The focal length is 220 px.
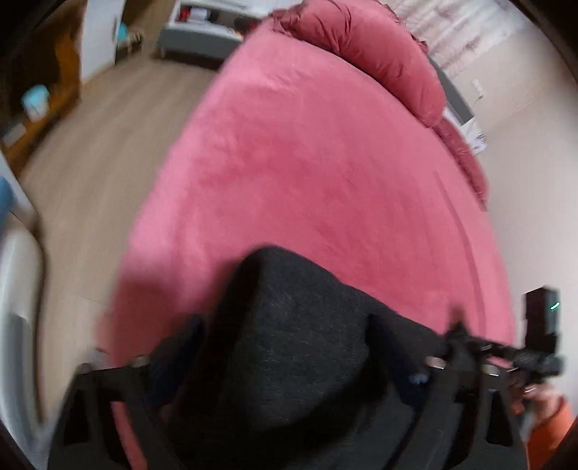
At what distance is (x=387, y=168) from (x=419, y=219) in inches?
3.36

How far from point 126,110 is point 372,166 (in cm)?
101.5

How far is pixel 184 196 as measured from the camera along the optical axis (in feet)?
0.45

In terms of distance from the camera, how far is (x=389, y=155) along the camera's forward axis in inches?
12.09

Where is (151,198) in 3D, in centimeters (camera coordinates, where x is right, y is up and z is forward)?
(-9.1, 3.5, 12.6)

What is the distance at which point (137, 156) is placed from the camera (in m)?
0.60

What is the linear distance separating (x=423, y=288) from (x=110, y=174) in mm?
851

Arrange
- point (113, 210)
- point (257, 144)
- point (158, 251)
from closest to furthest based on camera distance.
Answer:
point (158, 251), point (257, 144), point (113, 210)

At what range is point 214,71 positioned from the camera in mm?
975

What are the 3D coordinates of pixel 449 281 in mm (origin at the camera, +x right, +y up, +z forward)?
(238, -46, 258)

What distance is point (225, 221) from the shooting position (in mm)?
144

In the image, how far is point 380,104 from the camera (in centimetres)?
45.2

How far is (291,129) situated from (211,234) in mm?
151

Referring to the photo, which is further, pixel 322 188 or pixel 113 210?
pixel 113 210

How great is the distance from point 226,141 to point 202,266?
4.45 inches

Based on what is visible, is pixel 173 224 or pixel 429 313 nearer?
pixel 173 224

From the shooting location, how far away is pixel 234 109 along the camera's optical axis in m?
0.19

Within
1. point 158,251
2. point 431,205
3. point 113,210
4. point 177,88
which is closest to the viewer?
point 158,251

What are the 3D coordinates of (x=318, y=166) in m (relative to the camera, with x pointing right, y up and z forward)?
(0.030, 0.081, 0.205)

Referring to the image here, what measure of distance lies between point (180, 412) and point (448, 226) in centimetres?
45.6

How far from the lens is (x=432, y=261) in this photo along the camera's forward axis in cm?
24.6

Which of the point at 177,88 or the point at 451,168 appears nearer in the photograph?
the point at 451,168

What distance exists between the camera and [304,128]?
22.6 centimetres
